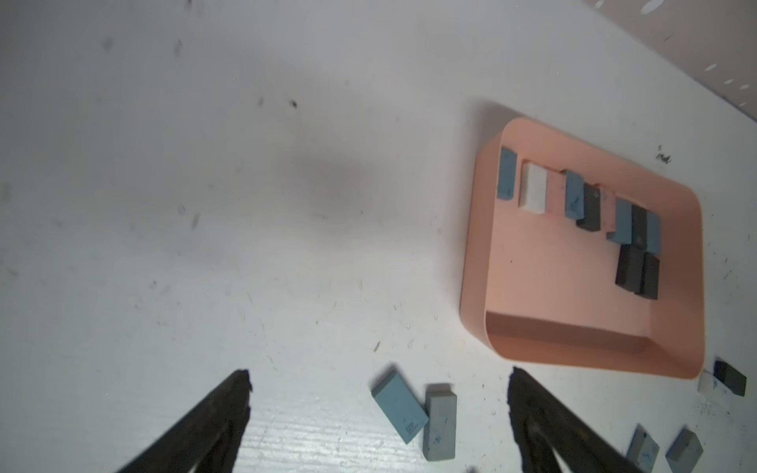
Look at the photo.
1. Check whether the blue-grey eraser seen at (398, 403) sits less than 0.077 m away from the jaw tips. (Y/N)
N
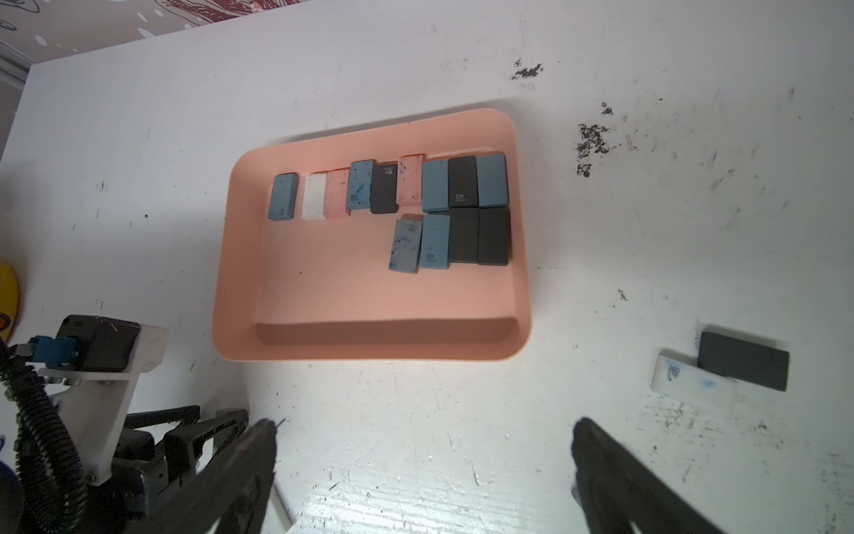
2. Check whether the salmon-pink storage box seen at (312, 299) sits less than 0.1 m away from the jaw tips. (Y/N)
N
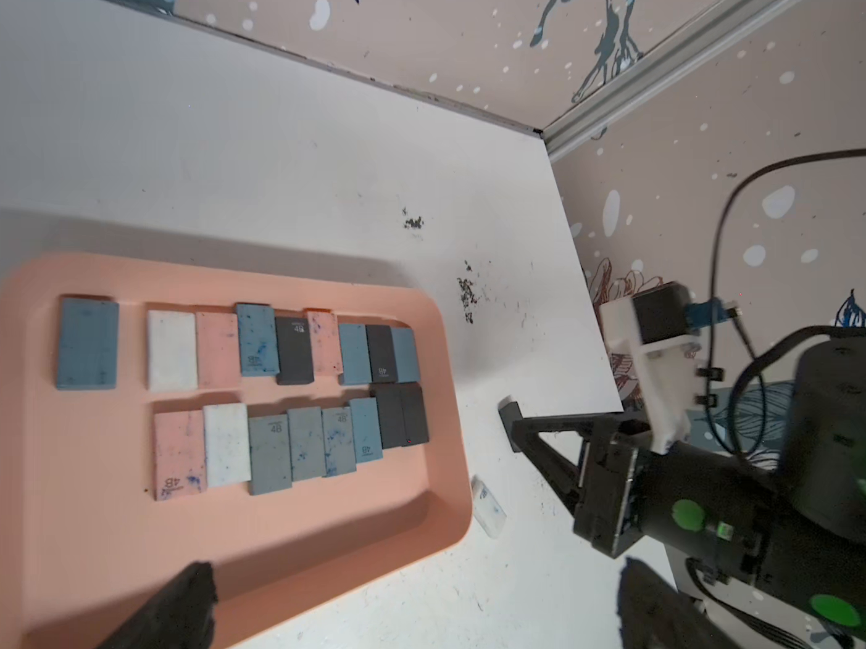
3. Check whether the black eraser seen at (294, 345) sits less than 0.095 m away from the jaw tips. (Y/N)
N
